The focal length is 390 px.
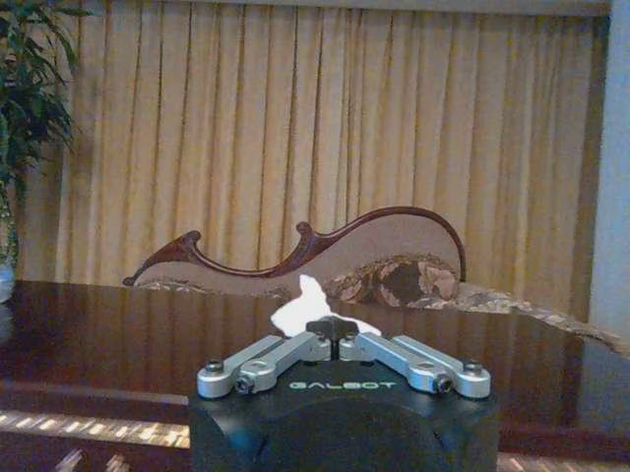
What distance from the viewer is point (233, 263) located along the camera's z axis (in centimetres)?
248.5

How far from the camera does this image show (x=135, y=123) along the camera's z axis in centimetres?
249.8

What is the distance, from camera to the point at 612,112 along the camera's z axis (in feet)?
6.414

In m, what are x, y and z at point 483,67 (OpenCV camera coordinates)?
(1.094, -1.088, 2.424)

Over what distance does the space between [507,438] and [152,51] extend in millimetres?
2836

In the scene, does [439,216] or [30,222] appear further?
[30,222]

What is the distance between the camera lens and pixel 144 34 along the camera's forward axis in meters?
2.482

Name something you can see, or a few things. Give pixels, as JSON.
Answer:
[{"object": "paper scrap", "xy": [300, 304]}]

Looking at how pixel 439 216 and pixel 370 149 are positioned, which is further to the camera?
pixel 370 149

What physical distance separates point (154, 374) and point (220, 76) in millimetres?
2445

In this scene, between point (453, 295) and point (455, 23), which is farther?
point (455, 23)

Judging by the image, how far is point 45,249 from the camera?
2.526m

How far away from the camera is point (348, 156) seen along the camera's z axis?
2.455 metres

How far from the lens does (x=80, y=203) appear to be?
2.518 metres

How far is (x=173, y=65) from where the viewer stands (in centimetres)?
248.0

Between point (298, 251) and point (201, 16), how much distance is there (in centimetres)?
171.3

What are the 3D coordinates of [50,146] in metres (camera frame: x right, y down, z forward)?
(-1.705, -0.608, 2.499)

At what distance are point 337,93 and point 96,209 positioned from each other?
5.656ft
